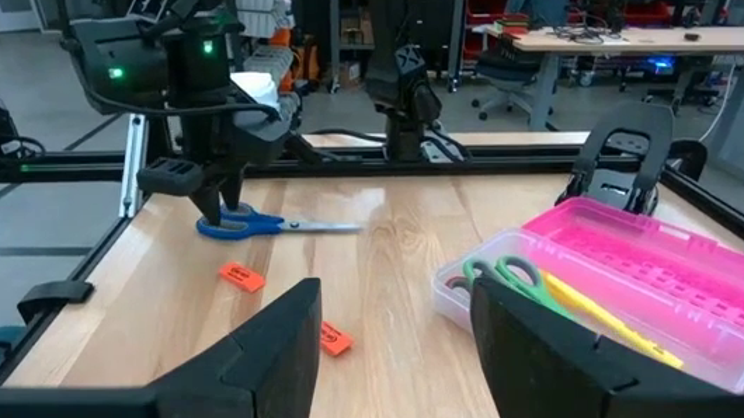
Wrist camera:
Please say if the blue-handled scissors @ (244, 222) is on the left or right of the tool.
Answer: Left
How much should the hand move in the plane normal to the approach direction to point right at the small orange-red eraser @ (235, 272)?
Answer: 129 millimetres to the left / 158 millimetres down
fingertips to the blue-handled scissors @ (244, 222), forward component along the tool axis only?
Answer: 395 millimetres
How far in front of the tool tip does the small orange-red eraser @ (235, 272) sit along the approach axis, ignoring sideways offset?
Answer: 313 millimetres
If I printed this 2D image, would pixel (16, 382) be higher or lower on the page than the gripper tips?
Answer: Lower
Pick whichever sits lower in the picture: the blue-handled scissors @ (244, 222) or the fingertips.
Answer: The fingertips
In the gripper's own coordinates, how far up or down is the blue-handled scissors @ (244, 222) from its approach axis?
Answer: 135 millimetres down
